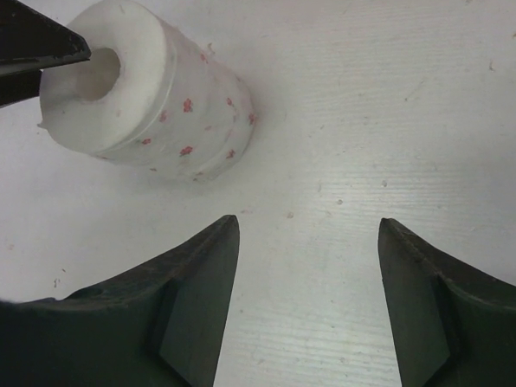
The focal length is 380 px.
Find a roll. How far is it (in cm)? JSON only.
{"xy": [145, 107], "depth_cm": 23.0}
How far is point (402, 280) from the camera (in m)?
0.109
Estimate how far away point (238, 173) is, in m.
0.333
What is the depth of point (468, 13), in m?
0.289
